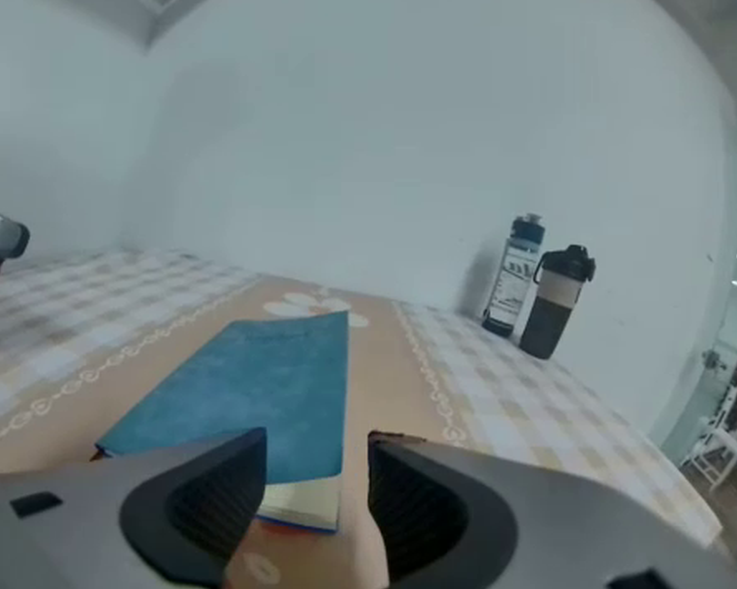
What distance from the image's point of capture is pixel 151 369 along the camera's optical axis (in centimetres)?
16.5

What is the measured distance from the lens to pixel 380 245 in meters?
0.594

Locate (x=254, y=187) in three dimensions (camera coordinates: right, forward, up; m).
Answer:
(-0.272, 0.549, 0.270)

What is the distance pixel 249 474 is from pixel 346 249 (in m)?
0.544

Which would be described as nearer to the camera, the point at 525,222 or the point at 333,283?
the point at 525,222

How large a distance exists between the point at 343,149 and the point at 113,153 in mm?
694

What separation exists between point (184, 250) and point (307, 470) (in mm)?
684

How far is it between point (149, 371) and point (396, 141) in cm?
62.7

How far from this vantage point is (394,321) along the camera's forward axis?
452 mm

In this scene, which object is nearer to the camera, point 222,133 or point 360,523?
point 360,523

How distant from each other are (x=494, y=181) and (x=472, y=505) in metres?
0.673

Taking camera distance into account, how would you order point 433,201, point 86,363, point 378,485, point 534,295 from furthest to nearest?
point 433,201 > point 534,295 > point 86,363 > point 378,485

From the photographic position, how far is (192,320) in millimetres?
273

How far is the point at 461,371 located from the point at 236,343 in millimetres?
284

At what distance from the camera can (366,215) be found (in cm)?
57.8

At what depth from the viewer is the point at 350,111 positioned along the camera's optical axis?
52.2cm

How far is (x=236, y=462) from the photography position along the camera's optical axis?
0.071m

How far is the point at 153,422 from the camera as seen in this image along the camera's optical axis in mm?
117

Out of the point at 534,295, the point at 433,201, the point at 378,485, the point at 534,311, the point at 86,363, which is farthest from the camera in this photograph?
the point at 433,201

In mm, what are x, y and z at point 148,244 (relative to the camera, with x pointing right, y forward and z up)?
(-640, 558, 165)

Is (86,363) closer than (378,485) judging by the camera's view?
No

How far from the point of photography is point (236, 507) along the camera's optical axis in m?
0.068

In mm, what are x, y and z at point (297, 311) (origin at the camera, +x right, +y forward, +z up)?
(-114, 390, -28)
